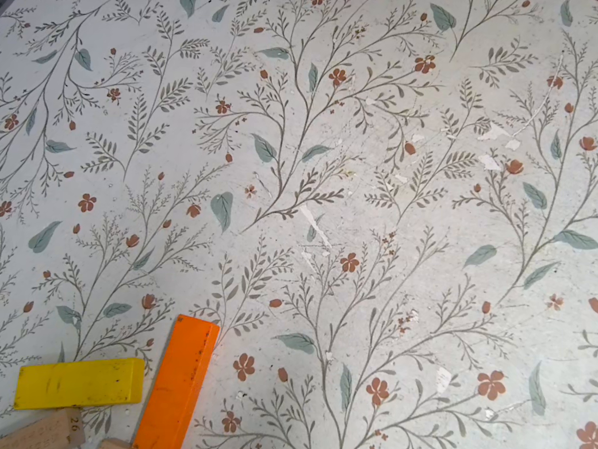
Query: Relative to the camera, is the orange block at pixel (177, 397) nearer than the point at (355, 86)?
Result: yes
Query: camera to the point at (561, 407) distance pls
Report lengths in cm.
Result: 22.4cm
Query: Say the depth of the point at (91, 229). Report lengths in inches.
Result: 13.3in
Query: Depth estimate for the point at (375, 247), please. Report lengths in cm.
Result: 28.6cm
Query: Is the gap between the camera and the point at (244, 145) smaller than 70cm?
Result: yes
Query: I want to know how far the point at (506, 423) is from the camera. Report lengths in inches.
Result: 8.9in
